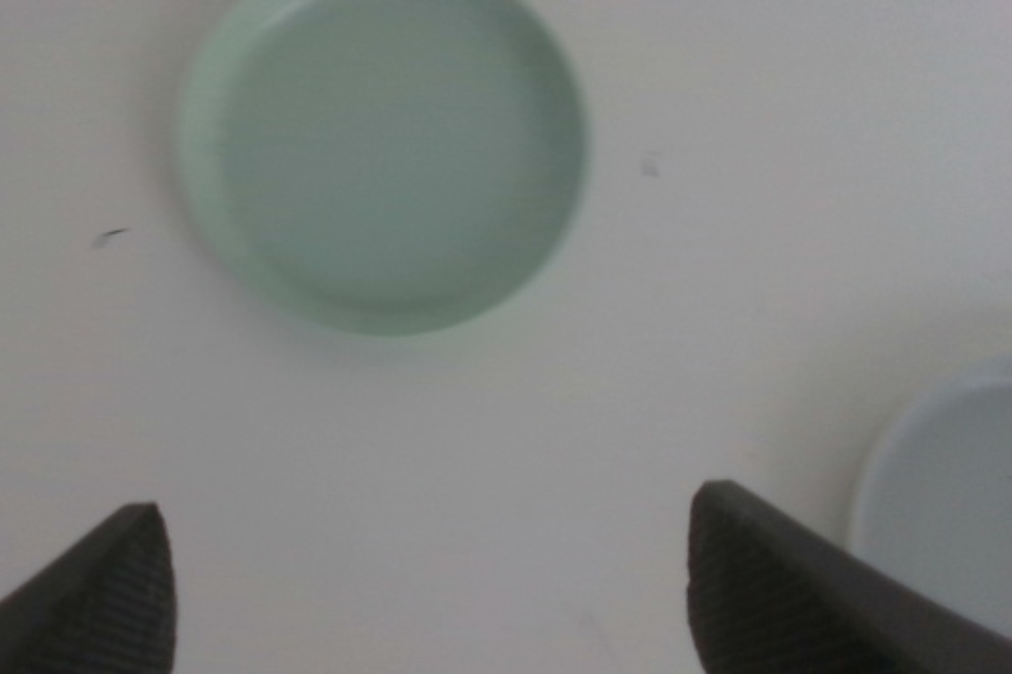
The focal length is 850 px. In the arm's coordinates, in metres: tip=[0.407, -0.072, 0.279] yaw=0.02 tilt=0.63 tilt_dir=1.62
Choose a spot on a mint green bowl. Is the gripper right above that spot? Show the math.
Mint green bowl: pixel (385, 158)
Going straight down, the gripper lands at: (450, 551)
Error right in the picture ≈ -0.021 m
Error up in the picture ≈ 0.183 m
Picture right, in the arm's axes = (cos(yaw), sin(yaw)) = (cos(0.02), sin(0.02)) = (1.000, 0.020)
Picture up, in the arm's axes = (-sin(yaw), cos(yaw)) = (-0.020, 1.000)
Move = error right × picture right + error up × picture up = -0.021 × (1.000, 0.020) + 0.183 × (-0.020, 1.000) = (-0.025, 0.183) m
Goal = tip + move = (0.407, -0.072) + (-0.025, 0.183) = (0.382, 0.111) m
Length of the move = √((-0.025)² + 0.183²) = 0.185 m
Lined up (within 0.02 m)? 0.185 ≥ 0.02, so no
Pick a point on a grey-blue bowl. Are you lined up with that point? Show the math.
Grey-blue bowl: pixel (947, 497)
Going straight down, the gripper lands at: (450, 551)
Error right in the picture ≈ 0.209 m
Error up in the picture ≈ 0.013 m
Picture right, in the arm's axes = (cos(yaw), sin(yaw)) = (cos(0.02), sin(0.02)) = (1.000, 0.020)
Picture up, in the arm's axes = (-sin(yaw), cos(yaw)) = (-0.020, 1.000)
Move = error right × picture right + error up × picture up = 0.209 × (1.000, 0.020) + 0.013 × (-0.020, 1.000) = (0.209, 0.017) m
Goal = tip + move = (0.407, -0.072) + (0.209, 0.017) = (0.616, -0.055) m
Length of the move = √(0.209² + 0.017²) = 0.210 m
Lined up (within 0.02 m)? 0.210 ≥ 0.02, so no
